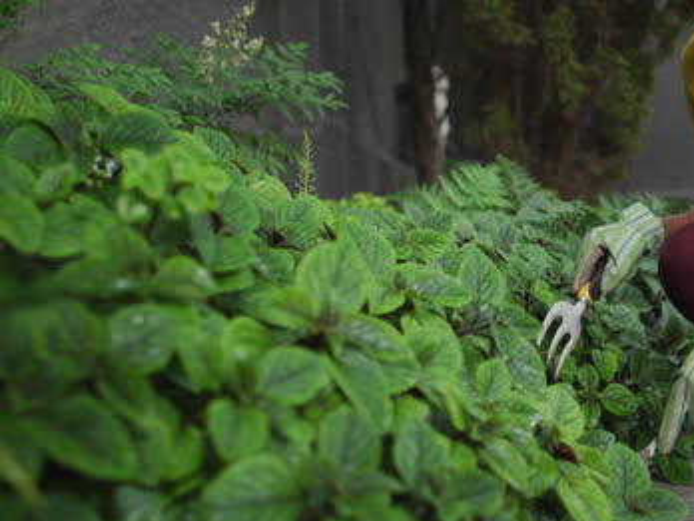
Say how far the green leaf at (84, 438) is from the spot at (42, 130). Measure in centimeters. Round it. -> 31 cm
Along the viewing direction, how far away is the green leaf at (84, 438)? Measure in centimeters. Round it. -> 81 cm
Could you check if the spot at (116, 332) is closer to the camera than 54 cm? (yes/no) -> no
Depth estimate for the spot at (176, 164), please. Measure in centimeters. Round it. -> 91 cm
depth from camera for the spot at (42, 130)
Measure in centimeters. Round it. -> 96 cm
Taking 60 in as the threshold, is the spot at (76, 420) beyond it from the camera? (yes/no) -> no
